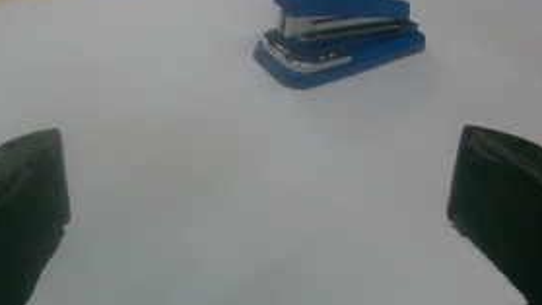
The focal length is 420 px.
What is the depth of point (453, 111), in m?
0.27
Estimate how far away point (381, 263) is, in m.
0.18
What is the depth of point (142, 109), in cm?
25.7
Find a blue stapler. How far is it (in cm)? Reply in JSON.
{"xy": [344, 30], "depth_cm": 29.5}
